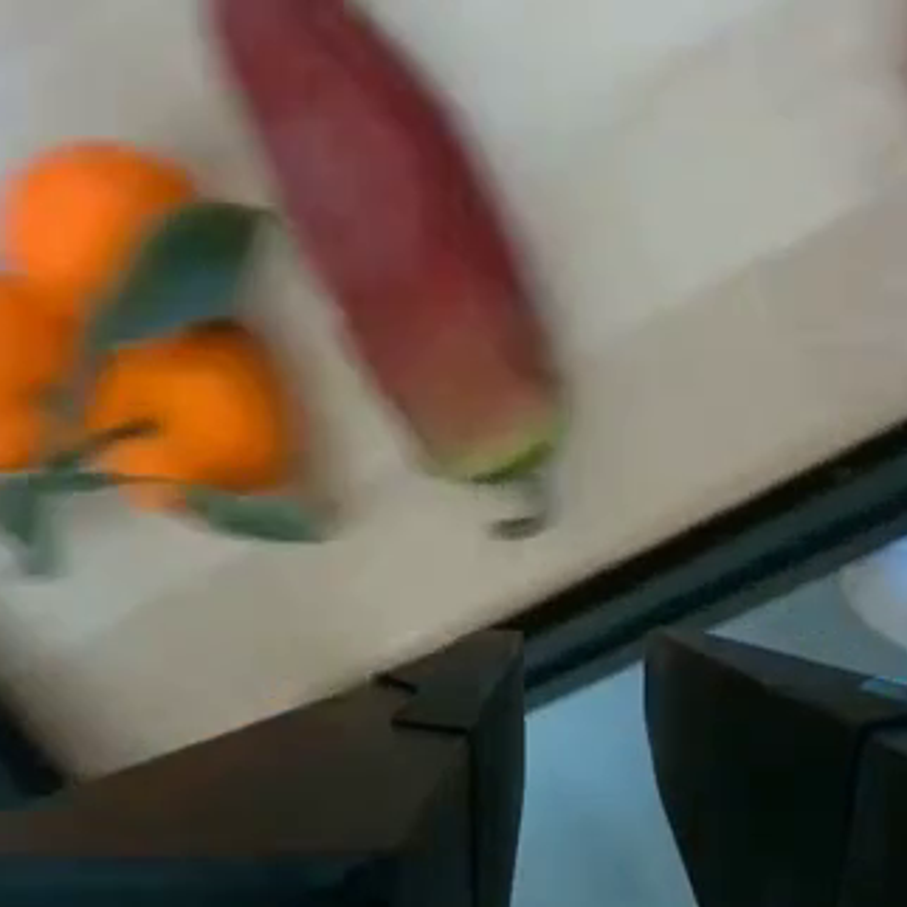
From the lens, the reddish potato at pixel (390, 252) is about 18.1cm away.
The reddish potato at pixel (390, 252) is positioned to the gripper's left.
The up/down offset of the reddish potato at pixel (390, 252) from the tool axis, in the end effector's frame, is 4.3cm up.
